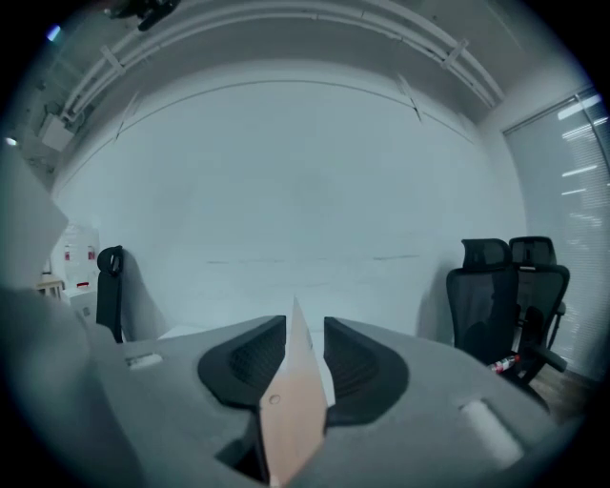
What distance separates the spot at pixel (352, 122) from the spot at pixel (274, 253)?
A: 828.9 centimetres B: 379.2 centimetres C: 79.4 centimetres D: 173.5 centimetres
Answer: C
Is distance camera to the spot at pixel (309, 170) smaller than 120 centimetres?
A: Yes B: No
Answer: A
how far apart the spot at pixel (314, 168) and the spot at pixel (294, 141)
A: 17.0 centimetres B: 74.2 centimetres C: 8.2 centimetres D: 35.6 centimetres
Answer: A
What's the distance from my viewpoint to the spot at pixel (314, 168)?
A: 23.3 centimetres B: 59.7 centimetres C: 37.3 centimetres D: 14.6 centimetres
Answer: B
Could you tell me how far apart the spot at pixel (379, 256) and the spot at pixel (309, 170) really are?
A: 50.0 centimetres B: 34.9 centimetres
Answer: A
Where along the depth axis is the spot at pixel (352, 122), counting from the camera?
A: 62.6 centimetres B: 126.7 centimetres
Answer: A
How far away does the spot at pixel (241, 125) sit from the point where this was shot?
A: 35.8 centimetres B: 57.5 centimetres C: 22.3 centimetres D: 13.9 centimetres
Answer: B
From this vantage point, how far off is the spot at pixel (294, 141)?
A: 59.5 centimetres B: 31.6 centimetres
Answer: A
